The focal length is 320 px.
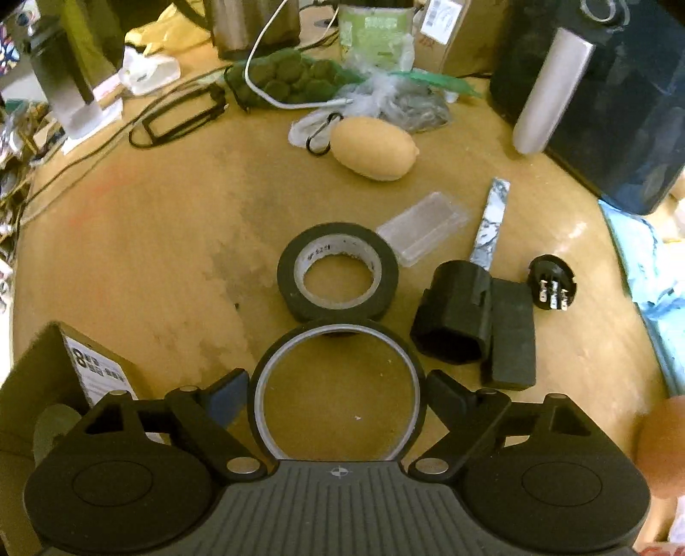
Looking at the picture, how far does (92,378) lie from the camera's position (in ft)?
0.358

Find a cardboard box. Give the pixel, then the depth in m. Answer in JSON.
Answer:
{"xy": [99, 372], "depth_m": 0.119}

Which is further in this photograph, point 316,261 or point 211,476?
point 316,261

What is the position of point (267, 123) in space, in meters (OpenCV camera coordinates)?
(-0.073, -0.178, 0.290)

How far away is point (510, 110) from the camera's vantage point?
0.280 metres

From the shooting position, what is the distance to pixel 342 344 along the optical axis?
18.6cm

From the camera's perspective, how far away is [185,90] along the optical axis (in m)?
0.355

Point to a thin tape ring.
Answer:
(338, 328)

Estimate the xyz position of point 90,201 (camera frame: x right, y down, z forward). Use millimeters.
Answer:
(-270, -104, 259)

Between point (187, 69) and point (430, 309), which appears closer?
point (430, 309)

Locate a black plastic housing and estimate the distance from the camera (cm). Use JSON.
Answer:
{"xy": [458, 317], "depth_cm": 14.8}

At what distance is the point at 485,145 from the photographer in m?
0.273

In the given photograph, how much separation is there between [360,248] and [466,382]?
10.4 centimetres

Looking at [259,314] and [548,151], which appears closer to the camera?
[259,314]

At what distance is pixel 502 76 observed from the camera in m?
0.267

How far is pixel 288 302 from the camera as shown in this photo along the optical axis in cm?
18.1

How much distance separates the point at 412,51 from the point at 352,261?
27.6 cm

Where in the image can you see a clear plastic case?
[424,227]

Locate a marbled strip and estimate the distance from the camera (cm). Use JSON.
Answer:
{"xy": [490, 223], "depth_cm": 21.4}

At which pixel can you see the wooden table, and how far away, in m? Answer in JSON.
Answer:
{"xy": [150, 257], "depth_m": 0.219}

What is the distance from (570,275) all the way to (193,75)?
0.563 m

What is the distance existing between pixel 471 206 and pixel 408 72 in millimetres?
176

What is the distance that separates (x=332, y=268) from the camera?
209 mm
